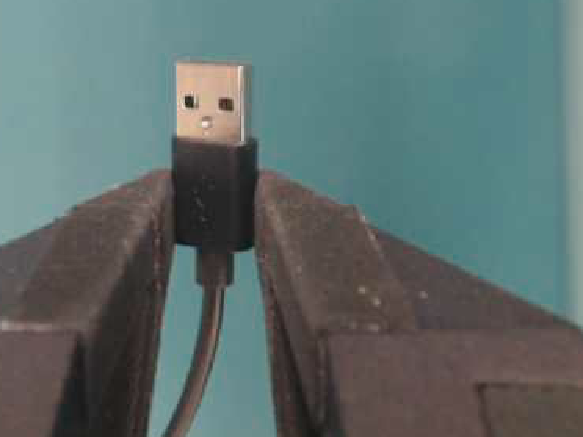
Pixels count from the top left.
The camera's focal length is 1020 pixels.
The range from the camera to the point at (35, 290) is 0.095 metres.
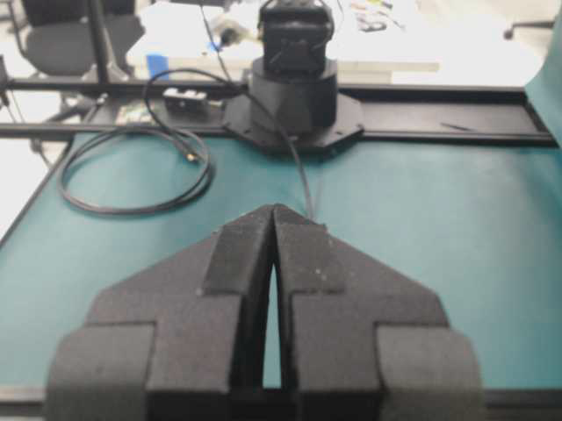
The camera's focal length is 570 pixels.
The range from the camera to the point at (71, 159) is 0.668 metres.
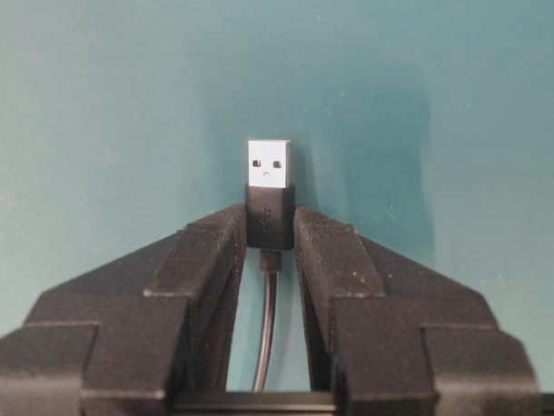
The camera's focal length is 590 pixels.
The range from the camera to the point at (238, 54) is 0.161 metres.
